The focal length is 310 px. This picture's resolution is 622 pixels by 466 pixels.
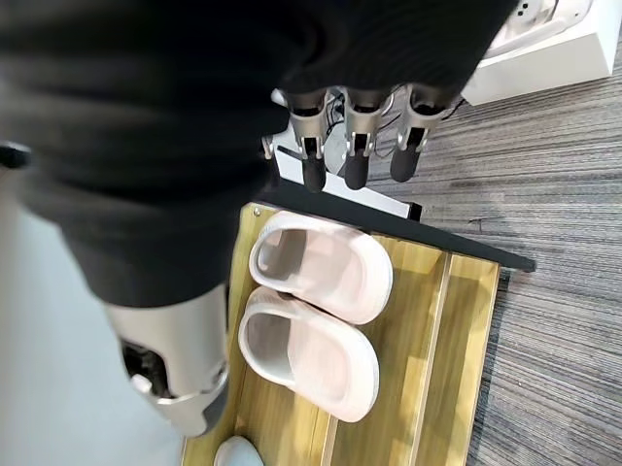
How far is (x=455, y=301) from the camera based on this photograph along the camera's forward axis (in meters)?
0.545

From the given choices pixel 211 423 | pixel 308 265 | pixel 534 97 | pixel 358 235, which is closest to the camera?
pixel 211 423

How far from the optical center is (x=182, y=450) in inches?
17.05

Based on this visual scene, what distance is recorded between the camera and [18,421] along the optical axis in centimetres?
32.7

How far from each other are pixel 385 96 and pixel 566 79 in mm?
637

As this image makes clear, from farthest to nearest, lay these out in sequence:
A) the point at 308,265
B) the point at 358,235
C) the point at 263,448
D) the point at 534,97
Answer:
the point at 534,97 > the point at 263,448 > the point at 308,265 > the point at 358,235

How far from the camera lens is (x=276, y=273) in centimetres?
35.6

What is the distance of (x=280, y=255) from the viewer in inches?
14.10

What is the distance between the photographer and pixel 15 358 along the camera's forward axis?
320 mm

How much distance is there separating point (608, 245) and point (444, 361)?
1.037 ft

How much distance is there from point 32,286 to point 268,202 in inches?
11.32

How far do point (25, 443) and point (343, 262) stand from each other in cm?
40.3

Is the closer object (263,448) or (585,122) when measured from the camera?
(263,448)

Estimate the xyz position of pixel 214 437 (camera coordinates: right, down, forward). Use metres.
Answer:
(-0.118, 0.271, 0.437)

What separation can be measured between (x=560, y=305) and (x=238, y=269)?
0.537 metres

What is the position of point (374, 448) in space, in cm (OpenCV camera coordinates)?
(11.3, 28.9, 44.2)

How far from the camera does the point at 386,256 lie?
26.8 centimetres

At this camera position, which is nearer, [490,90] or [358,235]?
[358,235]

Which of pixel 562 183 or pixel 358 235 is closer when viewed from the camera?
pixel 358 235

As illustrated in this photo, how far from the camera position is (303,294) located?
0.332 m

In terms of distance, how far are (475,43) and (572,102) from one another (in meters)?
0.688

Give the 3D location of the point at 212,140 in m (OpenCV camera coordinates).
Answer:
(-0.013, -0.017, 0.047)

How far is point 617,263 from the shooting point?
46.5 centimetres
